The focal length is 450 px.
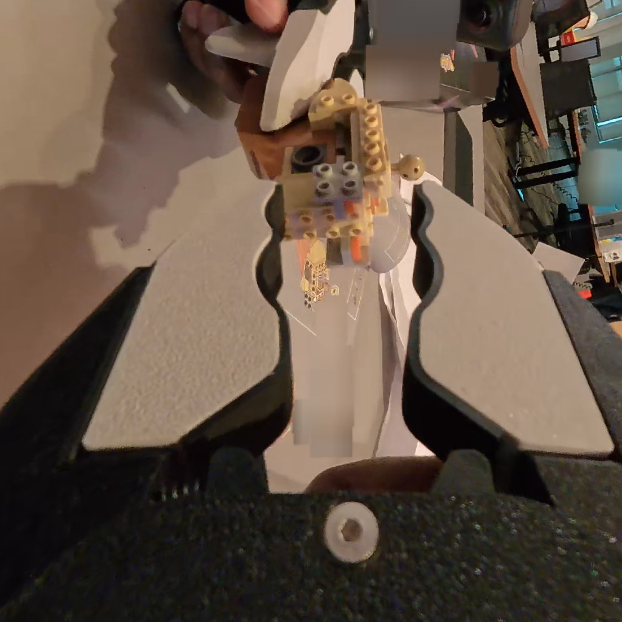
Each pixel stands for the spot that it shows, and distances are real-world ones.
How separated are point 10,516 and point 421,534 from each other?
0.048 metres

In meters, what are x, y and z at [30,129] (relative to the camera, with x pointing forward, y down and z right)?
(0.201, -0.083, -0.123)

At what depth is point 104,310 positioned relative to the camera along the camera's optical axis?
88 mm

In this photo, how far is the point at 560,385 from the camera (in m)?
0.071

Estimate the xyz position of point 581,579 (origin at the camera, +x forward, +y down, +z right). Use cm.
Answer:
(5.1, 2.6, 2.8)

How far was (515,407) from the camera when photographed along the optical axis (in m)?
0.069

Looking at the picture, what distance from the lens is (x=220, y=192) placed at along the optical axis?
286mm

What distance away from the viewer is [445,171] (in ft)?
2.050

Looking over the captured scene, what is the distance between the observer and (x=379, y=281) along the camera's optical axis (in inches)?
17.37

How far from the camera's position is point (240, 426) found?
7.4cm

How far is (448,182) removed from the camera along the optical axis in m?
0.628

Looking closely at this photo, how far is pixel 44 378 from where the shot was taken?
77 millimetres

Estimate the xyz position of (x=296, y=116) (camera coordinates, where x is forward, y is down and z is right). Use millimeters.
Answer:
(169, -78, -5)
